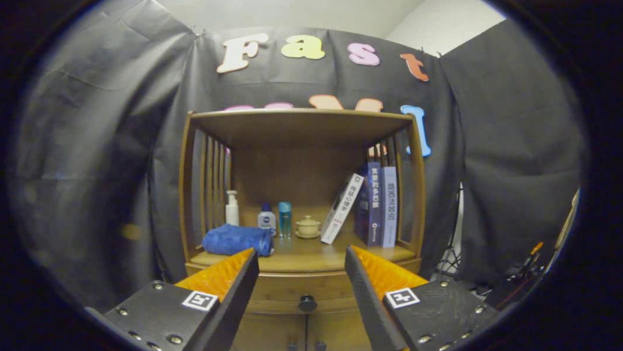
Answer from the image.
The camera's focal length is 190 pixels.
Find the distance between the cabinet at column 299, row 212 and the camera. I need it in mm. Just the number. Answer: 716
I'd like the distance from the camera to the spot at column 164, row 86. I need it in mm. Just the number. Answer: 603
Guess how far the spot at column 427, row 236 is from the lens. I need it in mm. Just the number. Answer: 862
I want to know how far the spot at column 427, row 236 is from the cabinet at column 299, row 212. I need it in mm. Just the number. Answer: 724
